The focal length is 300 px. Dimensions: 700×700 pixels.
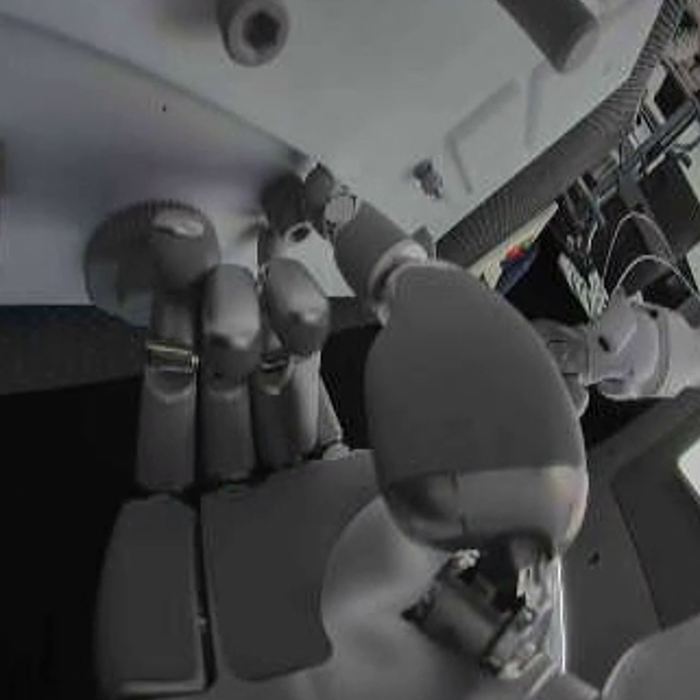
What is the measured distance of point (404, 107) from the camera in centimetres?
10.9

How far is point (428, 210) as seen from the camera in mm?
231

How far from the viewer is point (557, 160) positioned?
310mm

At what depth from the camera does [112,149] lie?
0.062 m

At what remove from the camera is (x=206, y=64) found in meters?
0.053

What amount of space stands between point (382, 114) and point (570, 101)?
0.208 metres

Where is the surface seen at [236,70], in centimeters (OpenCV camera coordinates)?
(-3.1, -5.9, 5.9)

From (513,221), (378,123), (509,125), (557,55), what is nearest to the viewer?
(557,55)

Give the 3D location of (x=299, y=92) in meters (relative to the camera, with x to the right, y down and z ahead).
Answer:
(-0.016, -0.065, 0.077)

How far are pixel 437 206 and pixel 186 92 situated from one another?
0.215 m

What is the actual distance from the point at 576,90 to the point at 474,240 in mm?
300

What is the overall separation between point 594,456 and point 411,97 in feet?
11.238

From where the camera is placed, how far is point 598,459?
225.0 centimetres

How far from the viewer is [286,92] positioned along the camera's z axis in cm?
7.5

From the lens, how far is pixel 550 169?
327mm

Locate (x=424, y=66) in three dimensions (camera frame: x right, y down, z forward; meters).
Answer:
(0.030, -0.087, 0.089)

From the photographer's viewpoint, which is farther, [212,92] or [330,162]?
[330,162]

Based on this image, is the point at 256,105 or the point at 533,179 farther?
the point at 533,179

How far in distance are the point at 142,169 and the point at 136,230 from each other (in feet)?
0.062

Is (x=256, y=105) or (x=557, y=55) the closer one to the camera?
(x=557, y=55)

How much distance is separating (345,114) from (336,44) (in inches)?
1.20

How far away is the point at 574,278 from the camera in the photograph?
1.961 metres

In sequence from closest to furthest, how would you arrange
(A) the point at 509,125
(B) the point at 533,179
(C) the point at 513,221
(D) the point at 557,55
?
(D) the point at 557,55 < (A) the point at 509,125 < (B) the point at 533,179 < (C) the point at 513,221
